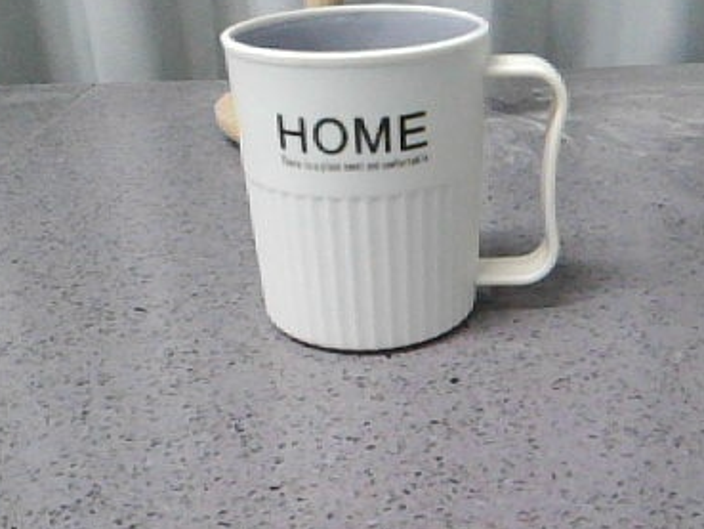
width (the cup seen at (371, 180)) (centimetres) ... 10.5
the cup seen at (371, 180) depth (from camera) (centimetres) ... 27.5
